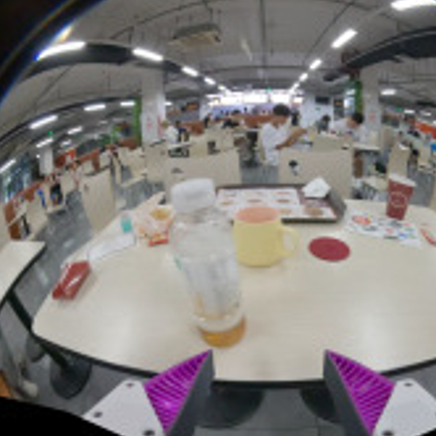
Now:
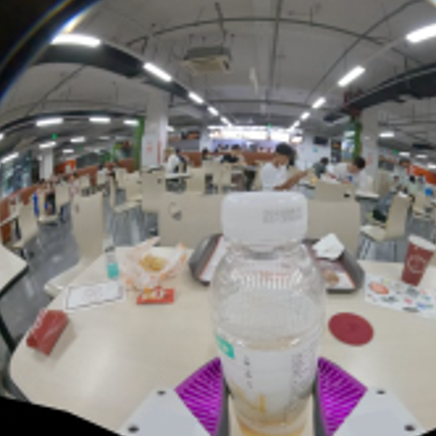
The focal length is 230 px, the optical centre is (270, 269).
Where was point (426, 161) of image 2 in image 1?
[432, 119]
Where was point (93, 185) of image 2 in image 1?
[96, 168]
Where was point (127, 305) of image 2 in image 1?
[140, 249]
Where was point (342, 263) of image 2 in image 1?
[328, 201]
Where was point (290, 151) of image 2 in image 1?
[288, 111]
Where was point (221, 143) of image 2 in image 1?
[222, 109]
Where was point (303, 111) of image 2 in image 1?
[301, 73]
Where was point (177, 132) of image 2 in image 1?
[175, 105]
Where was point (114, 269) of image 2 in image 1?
[127, 225]
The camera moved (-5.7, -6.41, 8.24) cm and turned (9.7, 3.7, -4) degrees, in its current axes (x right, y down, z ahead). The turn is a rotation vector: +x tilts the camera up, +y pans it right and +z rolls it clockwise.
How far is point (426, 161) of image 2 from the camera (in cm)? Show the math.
Match in image 1: (432, 119)
Lens distortion: too large to triangulate
Depth ≈ 578.1 cm
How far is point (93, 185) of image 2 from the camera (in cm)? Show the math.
Match in image 1: (96, 168)
Lens distortion: too large to triangulate
Depth ≈ 497.3 cm
